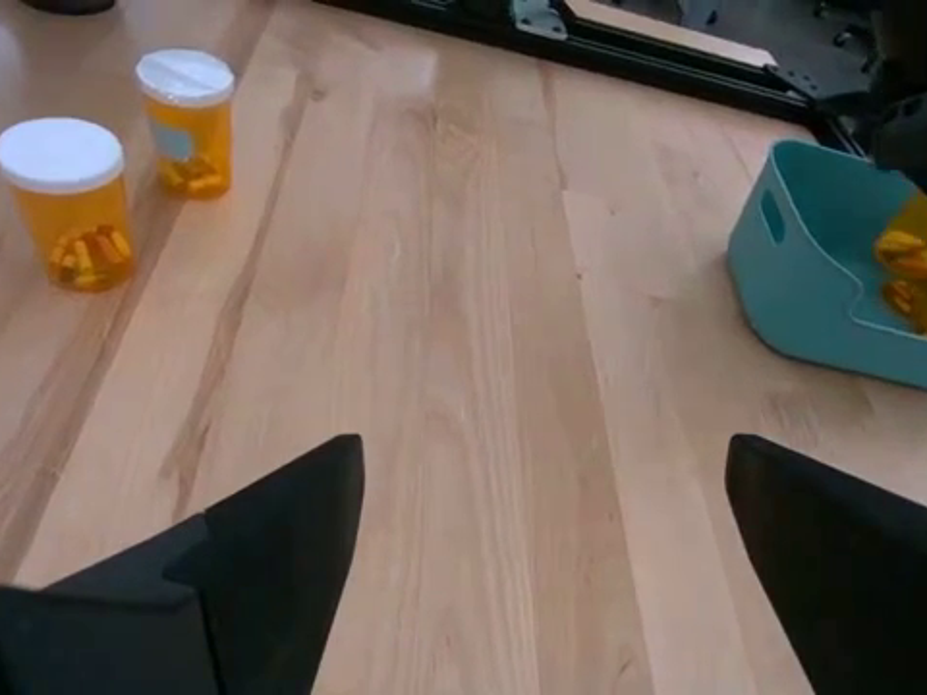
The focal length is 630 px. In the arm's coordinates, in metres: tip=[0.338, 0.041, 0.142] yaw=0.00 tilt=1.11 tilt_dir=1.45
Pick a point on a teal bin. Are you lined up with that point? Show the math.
Teal bin: pixel (825, 201)
Spot straight below the gripper: (412, 687)
Error right in the picture ~ 0.265 m
Error up in the picture ~ 0.316 m
Picture right, in the arm's axes = (cos(yaw), sin(yaw)) = (cos(0.00), sin(0.00)) = (1.000, 0.000)
Picture up, in the arm's axes = (-sin(yaw), cos(yaw)) = (0.000, 1.000)
Move = error right * picture right + error up * picture up = 0.265 * (1.000, 0.000) + 0.316 * (0.000, 1.000) = (0.265, 0.316) m
Goal = tip + move = (0.338, 0.041) + (0.265, 0.316) = (0.603, 0.357) m
Length of the move = sqrt(0.265**2 + 0.316**2) = 0.412 m
Lined up (within 0.02 m)? 0.412 >= 0.02, so no
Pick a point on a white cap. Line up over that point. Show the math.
White cap: pixel (58, 153)
Spot straight below the gripper: (412, 687)
Error right in the picture ~ -0.170 m
Error up in the picture ~ 0.170 m
Picture right, in the arm's axes = (cos(yaw), sin(yaw)) = (cos(0.00), sin(0.00)) = (1.000, 0.000)
Picture up, in the arm's axes = (-sin(yaw), cos(yaw)) = (0.000, 1.000)
Move = error right * picture right + error up * picture up = -0.170 * (1.000, 0.000) + 0.170 * (0.000, 1.000) = (-0.170, 0.170) m
Goal = tip + move = (0.338, 0.041) + (-0.170, 0.170) = (0.168, 0.211) m
Length of the move = sqrt((-0.170)**2 + 0.170**2) = 0.240 m
Lined up already (within 0.02 m)? 0.240 >= 0.02, so no
